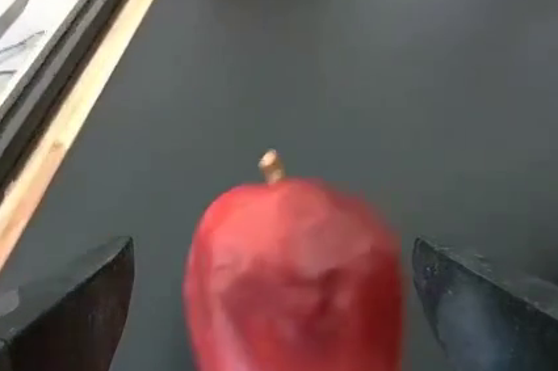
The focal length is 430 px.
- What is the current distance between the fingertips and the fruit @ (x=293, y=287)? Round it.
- 1 cm
